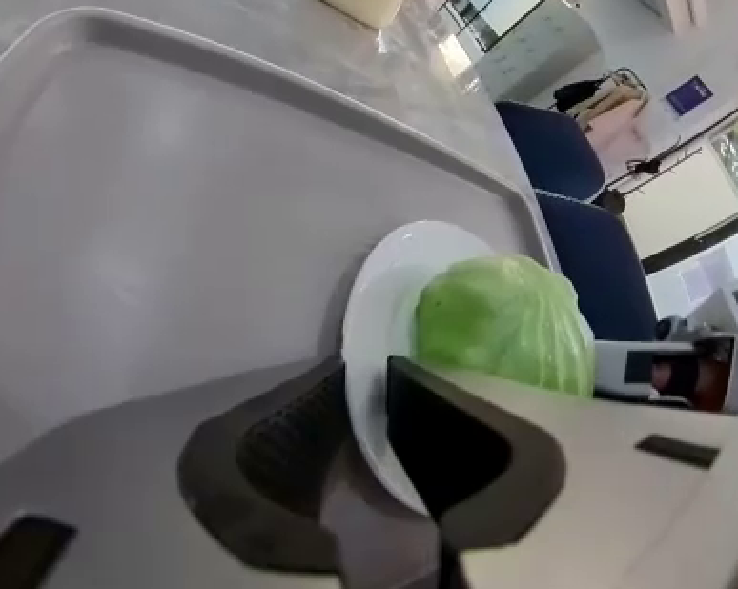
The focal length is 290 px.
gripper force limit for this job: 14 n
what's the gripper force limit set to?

it's set to 14 n.

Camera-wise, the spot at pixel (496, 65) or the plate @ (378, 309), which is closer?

plate @ (378, 309)

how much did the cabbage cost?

i can't tell what it cost from a photo.

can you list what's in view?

there's a green cabbage, a white plate, a grey tray, dark gripper fingers, two dark blue chairs and some clothes hanging in the background.

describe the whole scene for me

a gripper with dark fingers is reaching over the rim of a white plate that has a green cabbage on it, next to a big grey tray on a table. behind the table there are dark blue chairs, and clothes are hanging further back in a bright room.

